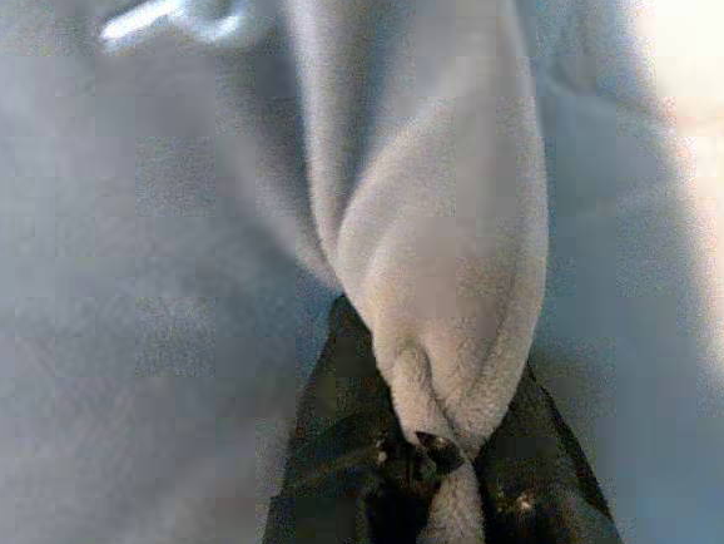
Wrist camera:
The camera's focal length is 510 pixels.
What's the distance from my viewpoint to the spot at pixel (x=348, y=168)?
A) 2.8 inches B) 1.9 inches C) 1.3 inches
A) 2.8 inches

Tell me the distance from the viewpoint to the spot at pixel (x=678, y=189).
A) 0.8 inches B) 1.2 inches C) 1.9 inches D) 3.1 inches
D) 3.1 inches

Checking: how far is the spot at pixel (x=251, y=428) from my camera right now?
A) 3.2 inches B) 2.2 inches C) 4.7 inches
A) 3.2 inches

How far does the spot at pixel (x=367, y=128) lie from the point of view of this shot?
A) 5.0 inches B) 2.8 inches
B) 2.8 inches

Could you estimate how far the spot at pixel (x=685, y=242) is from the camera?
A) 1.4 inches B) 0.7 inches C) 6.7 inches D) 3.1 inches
D) 3.1 inches

